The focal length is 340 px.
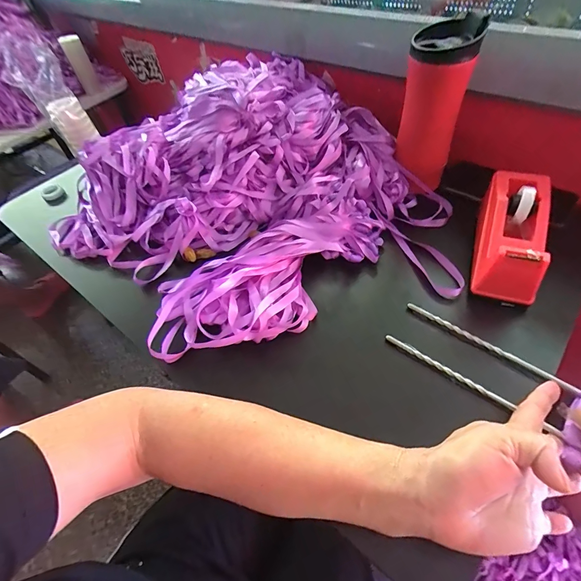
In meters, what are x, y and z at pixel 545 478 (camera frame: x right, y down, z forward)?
(0.158, 0.117, 0.211)

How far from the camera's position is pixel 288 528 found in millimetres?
439

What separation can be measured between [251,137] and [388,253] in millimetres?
247

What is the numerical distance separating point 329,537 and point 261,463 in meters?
0.27

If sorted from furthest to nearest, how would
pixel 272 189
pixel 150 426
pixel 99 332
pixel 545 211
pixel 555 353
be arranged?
1. pixel 99 332
2. pixel 272 189
3. pixel 545 211
4. pixel 555 353
5. pixel 150 426

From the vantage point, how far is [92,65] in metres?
1.16

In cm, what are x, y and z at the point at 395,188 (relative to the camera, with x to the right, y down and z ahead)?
(14.1, -13.8, 45.9)

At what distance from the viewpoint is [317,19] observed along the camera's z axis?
617 millimetres

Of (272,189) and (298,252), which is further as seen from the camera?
(272,189)

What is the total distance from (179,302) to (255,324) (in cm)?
10.3

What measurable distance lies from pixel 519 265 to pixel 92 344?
157.5 cm

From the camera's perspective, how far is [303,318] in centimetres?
37.0

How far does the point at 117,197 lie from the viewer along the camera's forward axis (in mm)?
525

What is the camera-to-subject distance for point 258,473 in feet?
0.81

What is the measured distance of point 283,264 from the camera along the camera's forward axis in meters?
0.41

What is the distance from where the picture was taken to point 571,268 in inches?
15.19

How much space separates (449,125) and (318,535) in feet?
1.82

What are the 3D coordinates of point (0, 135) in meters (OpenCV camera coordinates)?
(-0.803, -0.431, 0.945)

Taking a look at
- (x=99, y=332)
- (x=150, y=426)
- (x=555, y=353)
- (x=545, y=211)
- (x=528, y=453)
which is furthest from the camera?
(x=99, y=332)

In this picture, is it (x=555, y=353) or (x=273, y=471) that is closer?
(x=273, y=471)

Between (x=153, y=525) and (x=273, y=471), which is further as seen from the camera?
(x=153, y=525)

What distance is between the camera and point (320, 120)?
48.1 centimetres

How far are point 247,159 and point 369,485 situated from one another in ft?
1.29
